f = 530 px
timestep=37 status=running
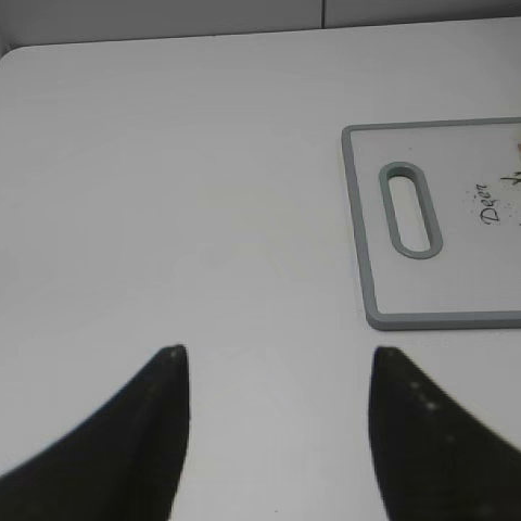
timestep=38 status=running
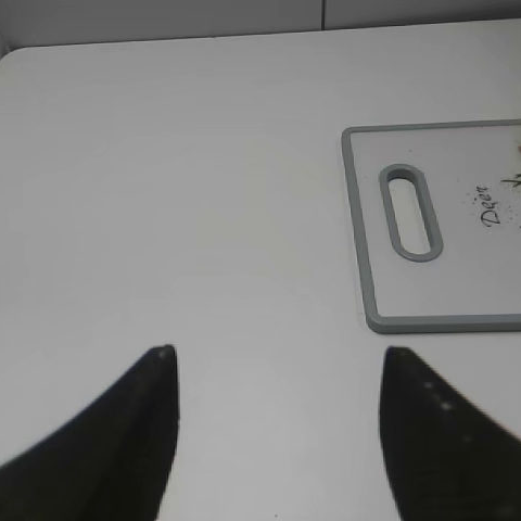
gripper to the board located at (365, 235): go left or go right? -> Right.
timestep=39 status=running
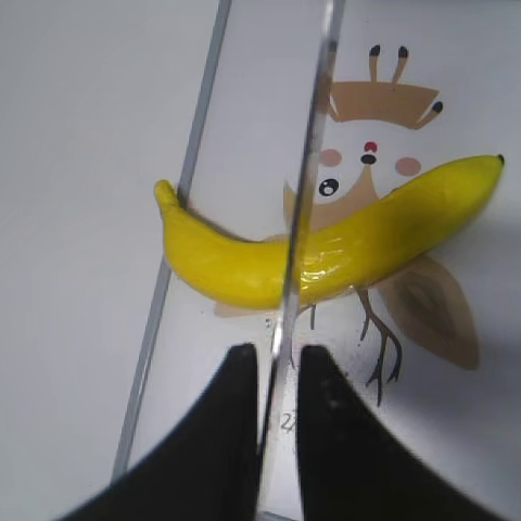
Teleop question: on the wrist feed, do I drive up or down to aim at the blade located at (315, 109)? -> Up.
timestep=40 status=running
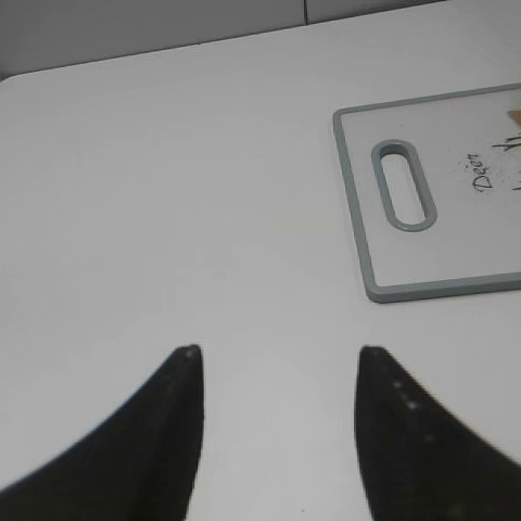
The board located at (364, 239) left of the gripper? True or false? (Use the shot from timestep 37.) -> False.
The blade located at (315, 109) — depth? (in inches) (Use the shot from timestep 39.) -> Around 12.2 inches.
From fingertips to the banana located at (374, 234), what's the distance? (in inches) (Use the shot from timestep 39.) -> Around 5.8 inches.
